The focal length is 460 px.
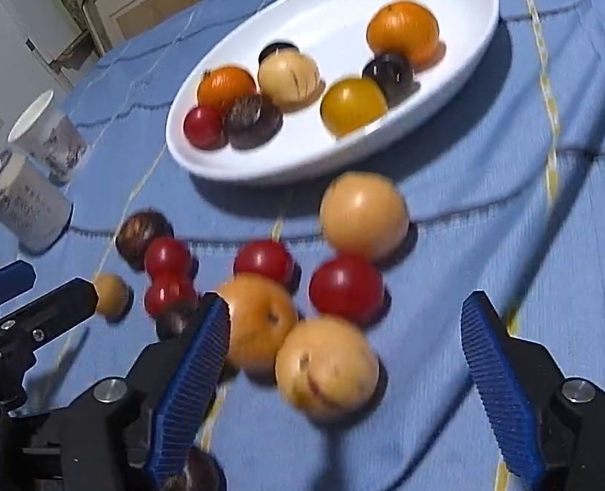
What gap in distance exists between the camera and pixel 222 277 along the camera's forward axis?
263 millimetres

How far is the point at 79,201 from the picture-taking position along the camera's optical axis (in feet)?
1.388

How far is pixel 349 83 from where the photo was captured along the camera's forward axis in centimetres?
23.7

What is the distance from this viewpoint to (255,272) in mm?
223

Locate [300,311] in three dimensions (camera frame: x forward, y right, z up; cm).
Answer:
(22.4, -0.1, -3.2)

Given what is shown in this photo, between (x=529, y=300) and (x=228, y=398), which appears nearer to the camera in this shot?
(x=529, y=300)

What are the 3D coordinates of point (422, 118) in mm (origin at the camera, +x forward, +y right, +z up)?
(224, 61, 65)

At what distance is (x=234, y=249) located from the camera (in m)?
0.272

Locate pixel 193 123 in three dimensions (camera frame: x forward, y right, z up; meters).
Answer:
(0.311, -0.078, 0.084)

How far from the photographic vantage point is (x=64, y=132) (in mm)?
444

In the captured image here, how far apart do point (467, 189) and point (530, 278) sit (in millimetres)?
61

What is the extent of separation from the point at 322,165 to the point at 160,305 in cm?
11.3

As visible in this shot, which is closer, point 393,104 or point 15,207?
point 393,104

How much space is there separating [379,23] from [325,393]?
0.221 m

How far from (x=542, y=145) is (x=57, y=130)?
0.456 m

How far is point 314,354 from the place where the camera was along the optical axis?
169 mm

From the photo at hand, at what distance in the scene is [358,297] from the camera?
189 millimetres

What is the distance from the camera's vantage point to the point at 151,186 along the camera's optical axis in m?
0.365

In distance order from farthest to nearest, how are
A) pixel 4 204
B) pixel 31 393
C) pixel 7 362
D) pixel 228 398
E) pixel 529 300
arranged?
pixel 4 204, pixel 31 393, pixel 228 398, pixel 529 300, pixel 7 362

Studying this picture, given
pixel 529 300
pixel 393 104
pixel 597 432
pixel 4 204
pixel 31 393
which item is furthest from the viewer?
pixel 4 204

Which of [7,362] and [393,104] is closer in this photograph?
[7,362]

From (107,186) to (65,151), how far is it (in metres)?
0.095

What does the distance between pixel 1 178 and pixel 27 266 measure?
0.164 metres
